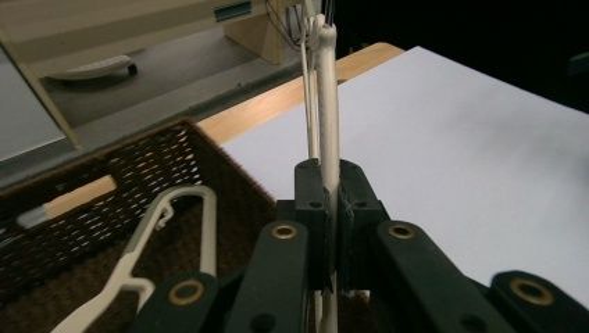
For point [367, 169] and point [142, 201], how much farther from the camera is the first? (Unit: cm) No need to be exact.
=> The distance from the camera to point [367, 169] exceeds that to point [142, 201] by 10 centimetres.
